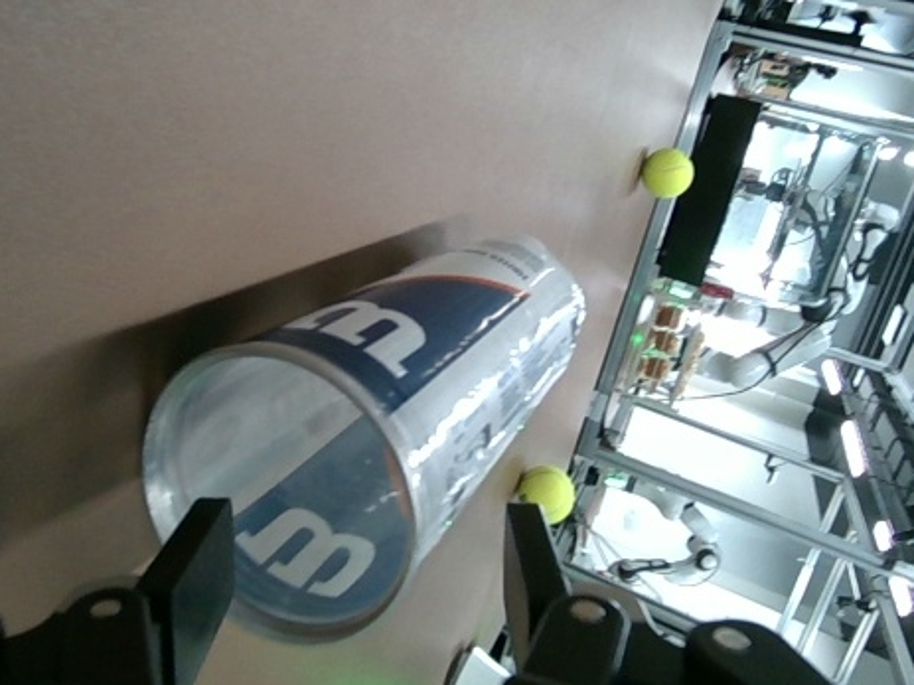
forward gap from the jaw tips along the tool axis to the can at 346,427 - 4.4 centimeters.
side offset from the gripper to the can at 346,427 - 0.9 centimeters to the left.
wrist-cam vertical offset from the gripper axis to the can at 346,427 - 1.8 centimeters up.
